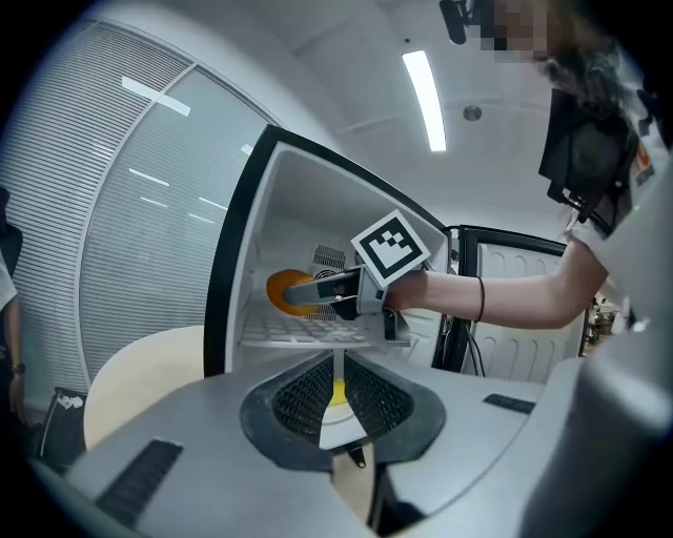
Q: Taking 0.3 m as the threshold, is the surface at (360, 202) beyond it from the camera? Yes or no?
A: no
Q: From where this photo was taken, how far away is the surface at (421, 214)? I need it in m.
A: about 0.265 m
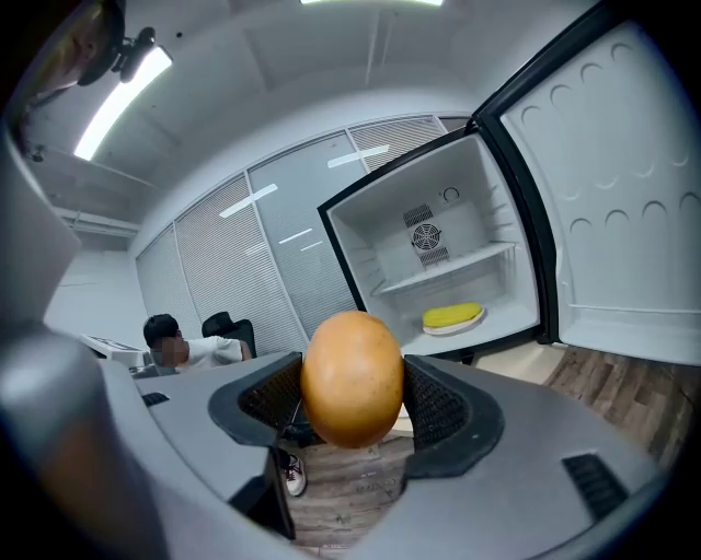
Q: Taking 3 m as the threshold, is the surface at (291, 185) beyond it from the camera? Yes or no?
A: no
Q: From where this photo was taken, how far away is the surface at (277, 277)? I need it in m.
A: about 1.407 m
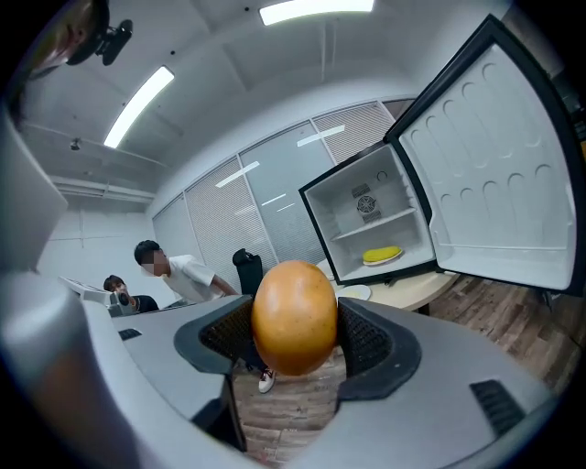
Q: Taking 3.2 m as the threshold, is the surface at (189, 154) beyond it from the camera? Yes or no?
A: no
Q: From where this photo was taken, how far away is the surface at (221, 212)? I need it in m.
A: about 1.784 m
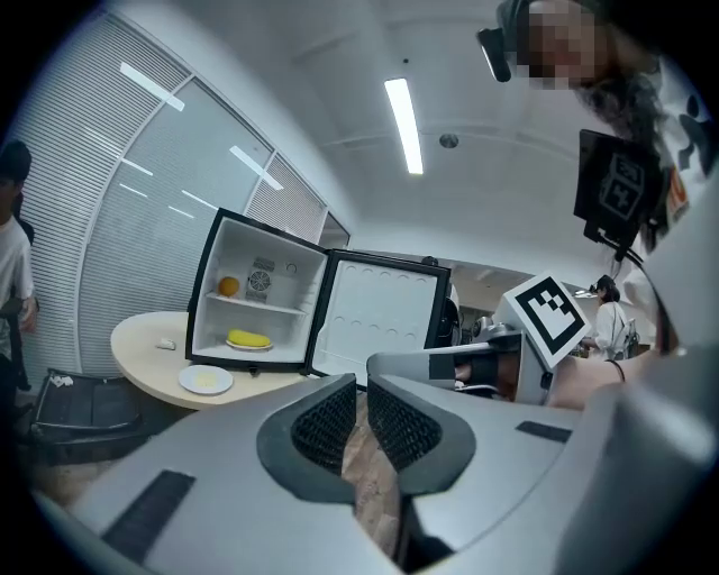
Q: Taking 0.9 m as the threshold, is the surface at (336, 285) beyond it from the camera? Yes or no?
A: no
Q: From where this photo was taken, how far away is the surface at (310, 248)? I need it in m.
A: about 0.575 m
